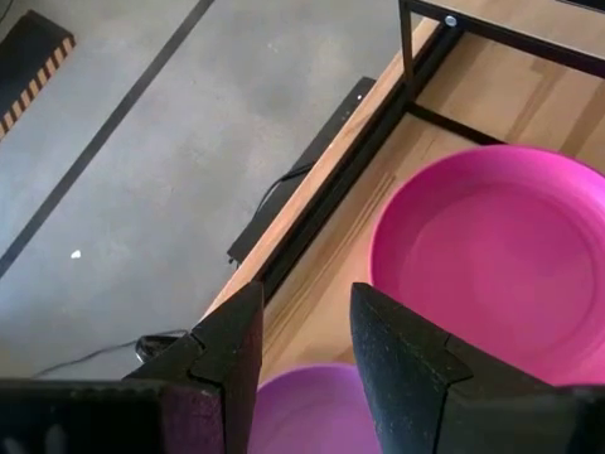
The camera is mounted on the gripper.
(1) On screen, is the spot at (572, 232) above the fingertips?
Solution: yes
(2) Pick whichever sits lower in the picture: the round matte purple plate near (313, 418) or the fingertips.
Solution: the round matte purple plate near (313, 418)
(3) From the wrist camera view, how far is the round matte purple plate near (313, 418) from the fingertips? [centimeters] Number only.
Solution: 26.6
